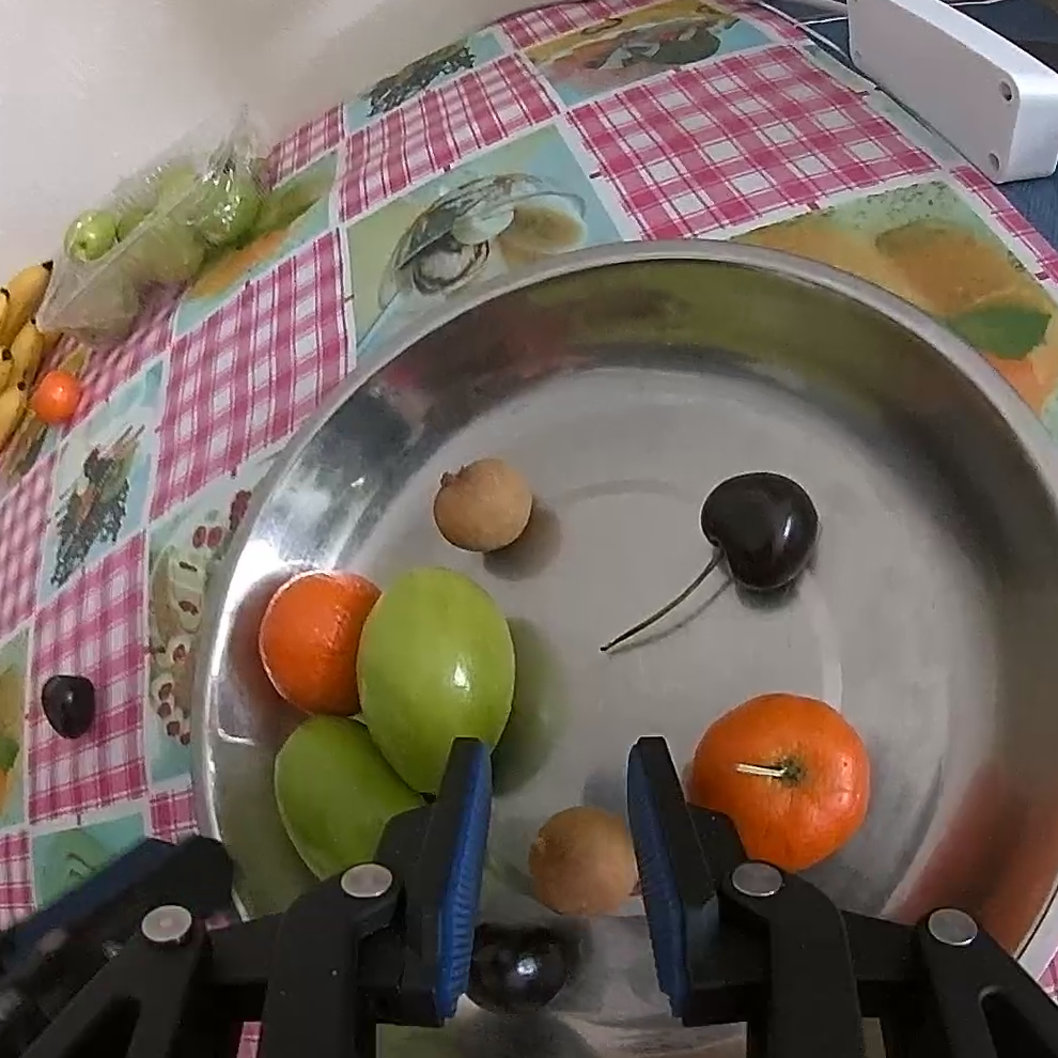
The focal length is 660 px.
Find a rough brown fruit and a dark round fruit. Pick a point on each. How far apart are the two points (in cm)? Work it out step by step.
Rough brown fruit: at (484, 504), depth ≈ 17.1 cm
Dark round fruit: at (519, 967), depth ≈ 13.0 cm
Difference in the image plane ≈ 10.8 cm
Depth difference = 17.1 − 13.0 = 4.1 cm
Distance = √(difference in the image plane² + depth difference²) = √(10.8² + 4.1²) = 11.6 cm
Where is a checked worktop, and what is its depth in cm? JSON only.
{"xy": [717, 134], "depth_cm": 21.7}
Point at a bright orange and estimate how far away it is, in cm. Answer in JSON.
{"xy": [316, 641], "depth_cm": 16.0}
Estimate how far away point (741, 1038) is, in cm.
12.0
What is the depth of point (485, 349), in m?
0.188
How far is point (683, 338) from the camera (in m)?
0.174
